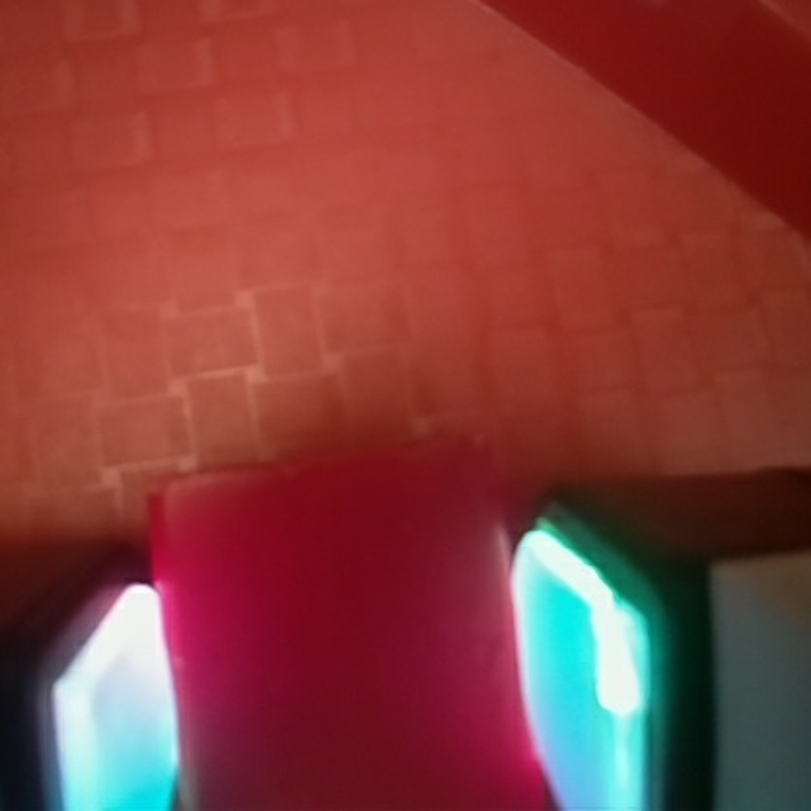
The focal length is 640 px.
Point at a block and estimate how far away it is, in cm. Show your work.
Position in the image: (337, 636)
Edges: (174, 673), (514, 621)
Apparent span = √((514 − 174)² + (673 − 621)²) = 344 px
Real span ≈ 2.9 cm
Depth = focal length × real span / apparent span = 640 × 2.9 / 344 = 5.4 cm
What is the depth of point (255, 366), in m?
0.069
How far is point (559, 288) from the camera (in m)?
0.073
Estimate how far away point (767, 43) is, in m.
0.062
